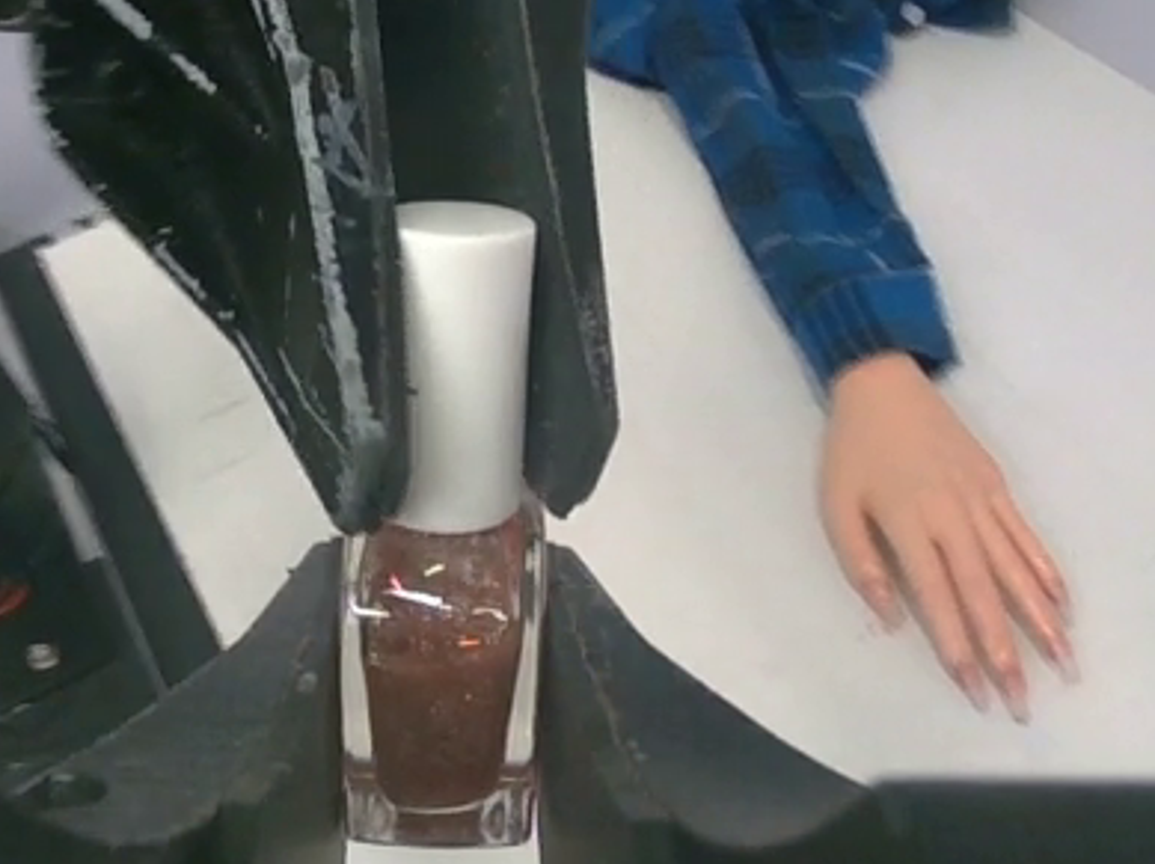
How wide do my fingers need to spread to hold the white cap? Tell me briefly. About 0.011m.
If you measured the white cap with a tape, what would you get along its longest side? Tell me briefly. About 0.030m.
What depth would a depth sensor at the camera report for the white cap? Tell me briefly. Around 0.105m.
